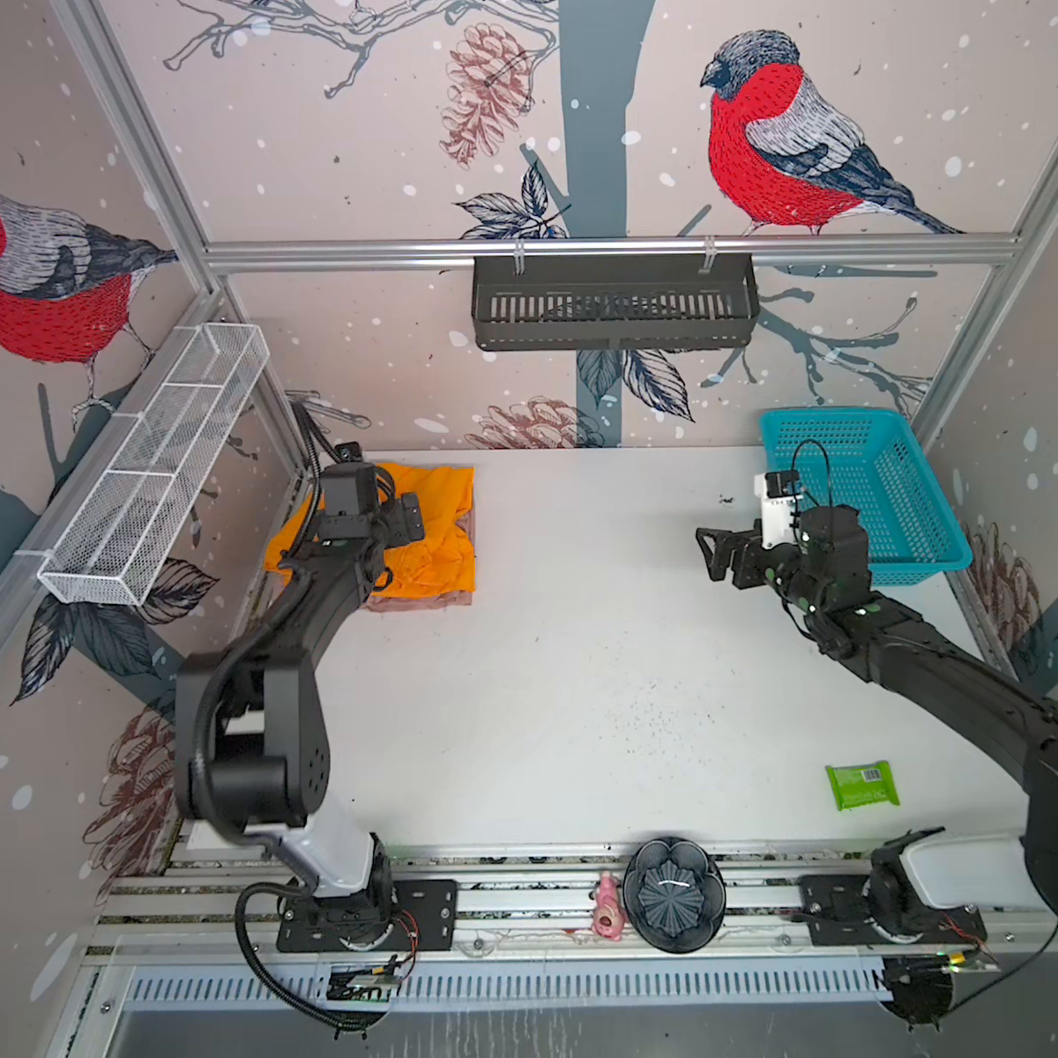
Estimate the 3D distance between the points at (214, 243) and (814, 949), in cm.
121.2
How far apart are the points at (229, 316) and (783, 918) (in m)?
1.132
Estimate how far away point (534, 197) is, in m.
0.914
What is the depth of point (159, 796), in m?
0.857
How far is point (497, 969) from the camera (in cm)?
71.3
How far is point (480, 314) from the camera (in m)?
0.942
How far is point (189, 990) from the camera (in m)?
0.703
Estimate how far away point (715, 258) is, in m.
0.919
